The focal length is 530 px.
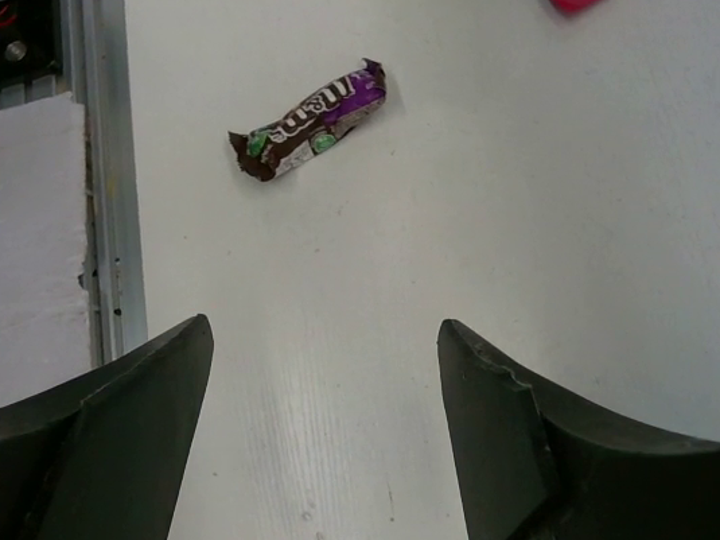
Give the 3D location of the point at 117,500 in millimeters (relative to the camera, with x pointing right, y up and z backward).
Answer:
(-42, -40, -89)

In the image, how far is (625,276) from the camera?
1.135 ft

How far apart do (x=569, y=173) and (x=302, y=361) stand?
22.6cm

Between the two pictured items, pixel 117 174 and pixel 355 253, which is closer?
pixel 355 253

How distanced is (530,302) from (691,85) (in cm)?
19.0

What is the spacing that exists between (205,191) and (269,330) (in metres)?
0.120

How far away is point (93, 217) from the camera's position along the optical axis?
0.413 m

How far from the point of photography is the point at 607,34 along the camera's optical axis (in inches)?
15.17

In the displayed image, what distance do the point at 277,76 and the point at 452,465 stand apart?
314 millimetres

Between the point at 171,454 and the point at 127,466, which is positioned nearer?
the point at 127,466

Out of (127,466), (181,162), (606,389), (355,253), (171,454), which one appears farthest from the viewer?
(181,162)

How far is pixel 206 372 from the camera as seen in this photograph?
0.146 metres

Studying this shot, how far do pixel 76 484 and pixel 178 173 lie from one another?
1.194 feet

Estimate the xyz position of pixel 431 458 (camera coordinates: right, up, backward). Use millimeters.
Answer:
(45, -121, -337)

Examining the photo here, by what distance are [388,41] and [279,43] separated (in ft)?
0.288

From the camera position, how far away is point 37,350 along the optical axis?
15.26 inches

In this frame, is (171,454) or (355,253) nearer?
(171,454)

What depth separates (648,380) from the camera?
0.330 metres

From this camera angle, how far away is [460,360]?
0.125 m

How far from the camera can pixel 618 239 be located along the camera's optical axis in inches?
13.86

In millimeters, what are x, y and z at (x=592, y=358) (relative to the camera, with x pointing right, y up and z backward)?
(148, -57, -337)

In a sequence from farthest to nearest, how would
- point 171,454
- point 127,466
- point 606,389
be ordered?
point 606,389 > point 171,454 > point 127,466

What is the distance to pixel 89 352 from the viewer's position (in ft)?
1.250
